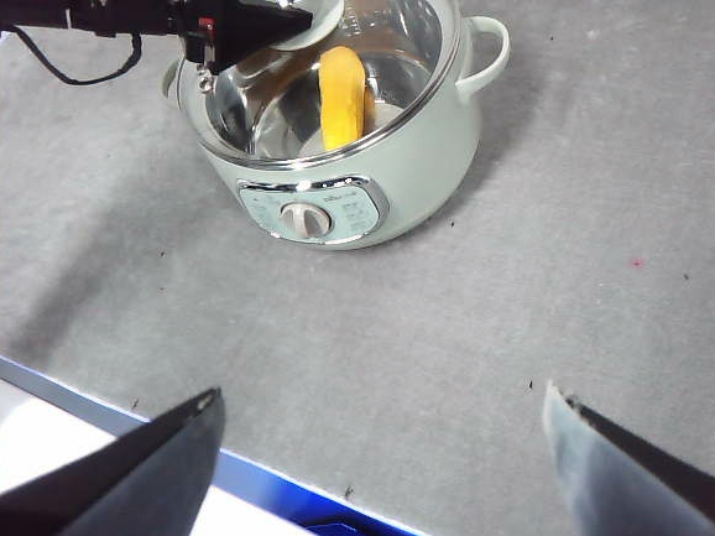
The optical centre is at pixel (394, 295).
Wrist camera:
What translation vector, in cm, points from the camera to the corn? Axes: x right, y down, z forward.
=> (-4.6, -17.9, 49.3)
